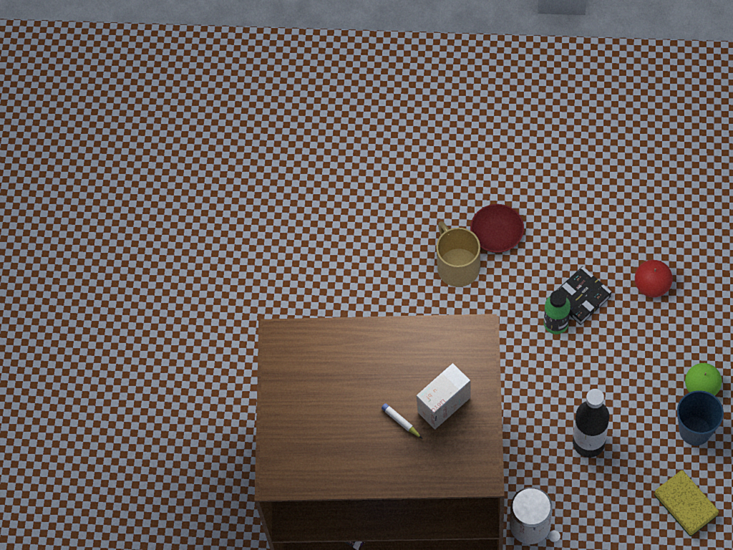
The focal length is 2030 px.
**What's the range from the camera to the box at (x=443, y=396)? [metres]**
3.23

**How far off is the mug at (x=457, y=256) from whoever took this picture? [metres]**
3.91

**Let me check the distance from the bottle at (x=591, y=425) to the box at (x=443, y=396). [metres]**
0.46

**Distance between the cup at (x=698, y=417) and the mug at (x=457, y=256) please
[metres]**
0.55

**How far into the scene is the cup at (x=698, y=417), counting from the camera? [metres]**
3.75

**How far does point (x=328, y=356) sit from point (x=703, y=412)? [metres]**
0.79

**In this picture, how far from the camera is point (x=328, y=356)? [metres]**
3.35

